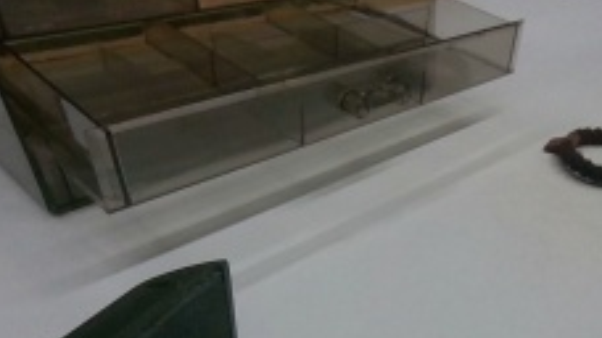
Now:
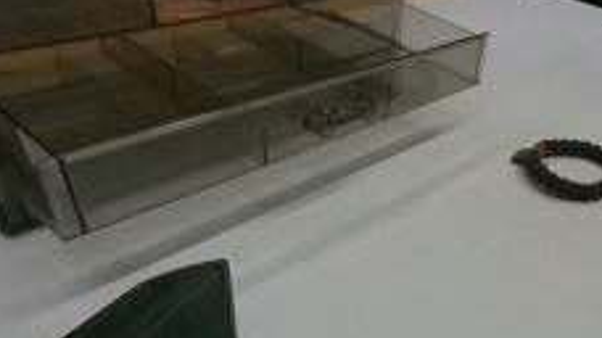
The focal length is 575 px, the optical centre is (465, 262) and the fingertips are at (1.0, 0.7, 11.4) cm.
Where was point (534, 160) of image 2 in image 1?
[568, 148]
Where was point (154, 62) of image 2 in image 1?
[196, 48]
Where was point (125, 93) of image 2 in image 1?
[168, 80]
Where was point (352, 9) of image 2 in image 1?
[387, 6]
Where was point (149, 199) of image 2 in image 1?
[190, 176]
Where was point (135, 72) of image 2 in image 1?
[179, 60]
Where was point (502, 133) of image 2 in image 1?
[536, 123]
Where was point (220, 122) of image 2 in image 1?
[259, 100]
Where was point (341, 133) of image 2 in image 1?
[377, 116]
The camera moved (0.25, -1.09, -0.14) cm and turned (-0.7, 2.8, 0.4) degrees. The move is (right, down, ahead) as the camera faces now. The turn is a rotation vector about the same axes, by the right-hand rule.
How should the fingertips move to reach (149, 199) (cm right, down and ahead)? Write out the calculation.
Match in image 1: (190, 176)
Lens distortion: small
With the camera's turn undone = (190, 176) rotated by (0.7, -2.8, -0.4) degrees = (153, 169)
Parallax in y = 169 - 199 = -30 px
Pixels from centre = 169 - 262 = -93 px
Depth = (focal length * move down - pixels from centre * move ahead) / parallax = (575 * (-1.09) - (-93) * (-0.14)) / (-30) = (-626.75 - 13.02) / (-30) = -639.77 / (-30) = 21.3 cm
Right of the camera = (x - centre x) * depth / focal length = (149 - 465) * 21.3 / 575 = -11.7 cm
Down from the camera = (y - centre y) * depth / focal length = (199 - 262) * 21.3 / 575 = -2.3 cm
Offset = (right, down, depth) - fingertips = (-11.7, -2.3, 21.3) - (1.0, 0.7, 11.4) = (-12.7, -3.0, 9.9) cm
Is that point where the fingertips would close? no
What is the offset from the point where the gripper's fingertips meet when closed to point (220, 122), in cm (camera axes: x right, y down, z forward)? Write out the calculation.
Match in image 1: (259, 100)
Lens distortion: small
With the camera's turn undone = (259, 100) rotated by (0.7, -2.8, -0.4) degrees = (225, 91)
Parallax in y = 91 - 122 = -31 px
Pixels from centre = 91 - 262 = -171 px
Depth = (focal length * move down - pixels from centre * move ahead) / parallax = (575 * (-1.09) - (-171) * (-0.14)) / (-31) = (-626.75 - 23.94) / (-31) = -650.69 / (-31) = 21.0 cm
Right of the camera = (x - centre x) * depth / focal length = (220 - 465) * 21.0 / 575 = -8.9 cm
Down from the camera = (y - centre y) * depth / focal length = (122 - 262) * 21.0 / 575 = -5.1 cm
Offset = (right, down, depth) - fingertips = (-8.9, -5.1, 21.0) - (1.0, 0.7, 11.4) = (-9.9, -5.8, 9.6) cm
Is that point where the fingertips would close? no
